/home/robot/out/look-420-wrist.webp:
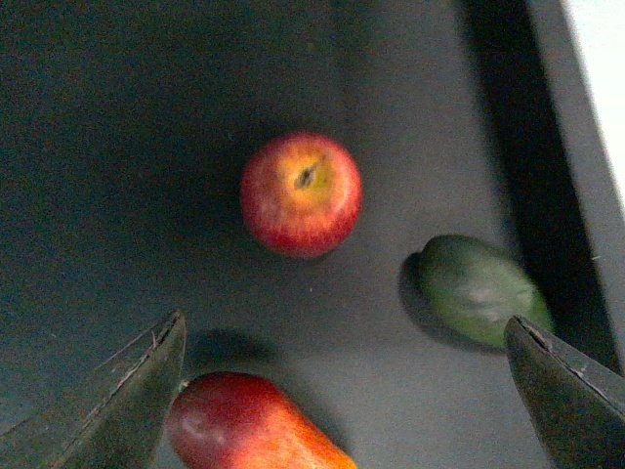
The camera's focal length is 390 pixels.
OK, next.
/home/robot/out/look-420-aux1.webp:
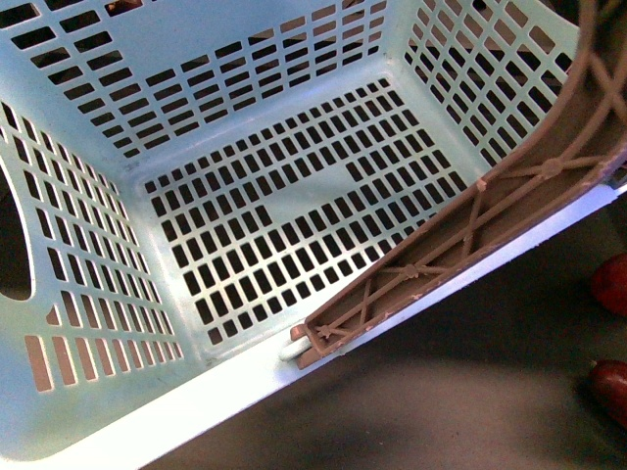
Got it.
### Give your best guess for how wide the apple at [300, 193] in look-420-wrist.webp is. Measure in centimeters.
about 7.4 cm

